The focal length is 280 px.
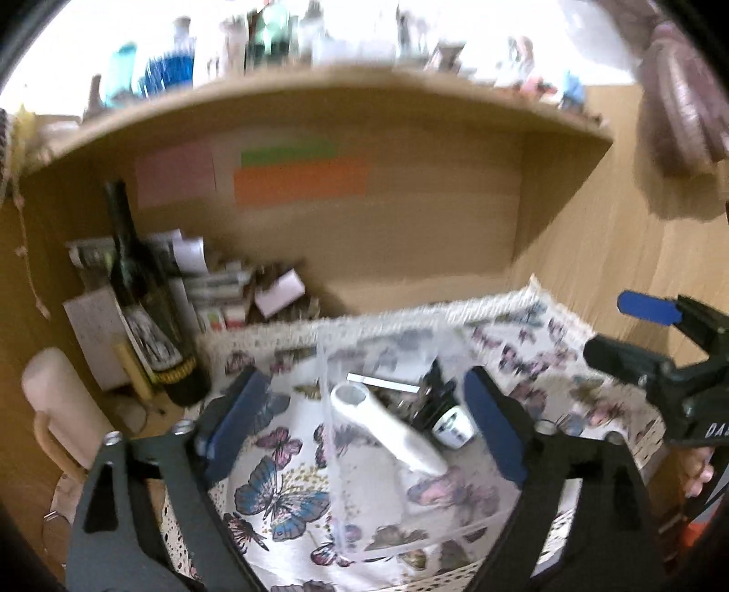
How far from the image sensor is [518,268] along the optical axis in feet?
1.713

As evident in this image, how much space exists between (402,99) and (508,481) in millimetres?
397

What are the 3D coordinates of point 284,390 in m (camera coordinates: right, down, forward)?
(-0.100, 0.119, 0.324)

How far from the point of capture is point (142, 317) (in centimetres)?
23.1

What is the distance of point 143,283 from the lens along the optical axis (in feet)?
0.759

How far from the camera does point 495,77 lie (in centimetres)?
21.1

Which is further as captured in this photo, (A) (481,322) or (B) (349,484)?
(A) (481,322)

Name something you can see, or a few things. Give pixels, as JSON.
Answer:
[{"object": "clear bin", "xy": [338, 501]}]

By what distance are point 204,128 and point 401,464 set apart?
1.487ft

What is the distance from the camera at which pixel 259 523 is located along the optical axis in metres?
0.172

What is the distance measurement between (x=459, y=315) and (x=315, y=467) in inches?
13.14

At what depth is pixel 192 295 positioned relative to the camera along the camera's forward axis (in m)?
0.305

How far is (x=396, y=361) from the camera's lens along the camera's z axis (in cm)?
38.0

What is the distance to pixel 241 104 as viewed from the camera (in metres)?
0.198

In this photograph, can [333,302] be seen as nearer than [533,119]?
No

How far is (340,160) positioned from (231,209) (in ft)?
0.600

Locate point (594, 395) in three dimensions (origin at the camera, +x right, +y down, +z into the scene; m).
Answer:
(0.318, 0.140, 0.271)

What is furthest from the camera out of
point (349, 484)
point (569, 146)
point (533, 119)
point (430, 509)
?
point (569, 146)
